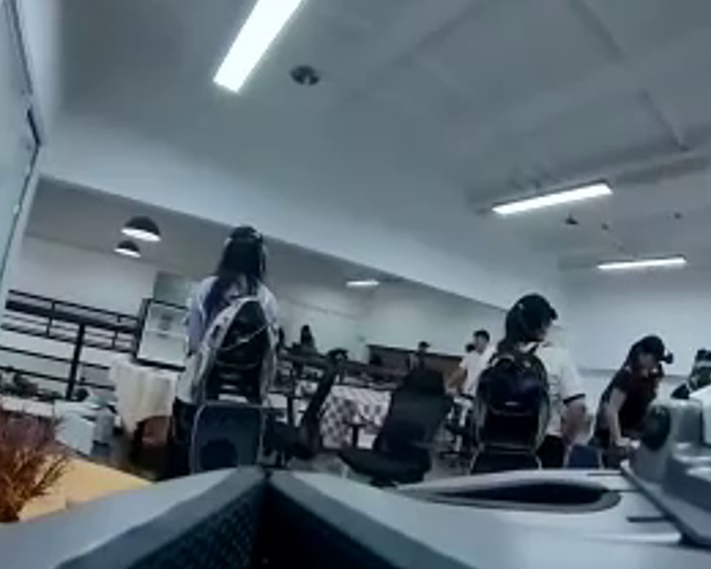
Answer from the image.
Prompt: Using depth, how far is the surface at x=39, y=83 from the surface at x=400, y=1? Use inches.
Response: ~107.1 in

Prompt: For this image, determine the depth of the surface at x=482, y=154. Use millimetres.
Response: ~4925 mm

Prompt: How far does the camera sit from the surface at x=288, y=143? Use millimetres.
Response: ~4391 mm

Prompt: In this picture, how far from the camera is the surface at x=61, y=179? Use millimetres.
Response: ~2958 mm

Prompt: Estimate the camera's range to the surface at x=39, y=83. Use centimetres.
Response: ~206.1 cm

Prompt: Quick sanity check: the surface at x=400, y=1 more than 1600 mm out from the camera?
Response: yes

